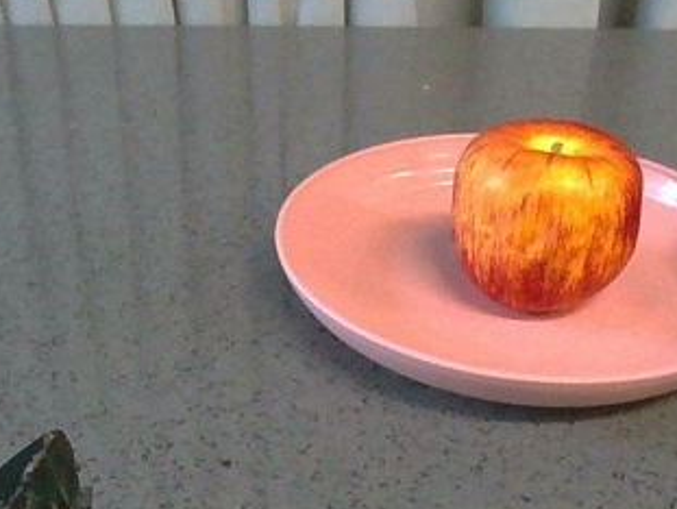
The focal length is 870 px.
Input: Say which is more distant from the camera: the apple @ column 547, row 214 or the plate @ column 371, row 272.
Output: I think the plate.
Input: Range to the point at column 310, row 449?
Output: It's about 27.2 cm away.
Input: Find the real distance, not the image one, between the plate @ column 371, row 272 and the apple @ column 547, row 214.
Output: It's about 8.8 cm.
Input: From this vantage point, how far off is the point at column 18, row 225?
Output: The depth is 40.8 cm.
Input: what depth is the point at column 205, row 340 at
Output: Roughly 32.4 cm.
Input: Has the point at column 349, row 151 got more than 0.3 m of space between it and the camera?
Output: yep
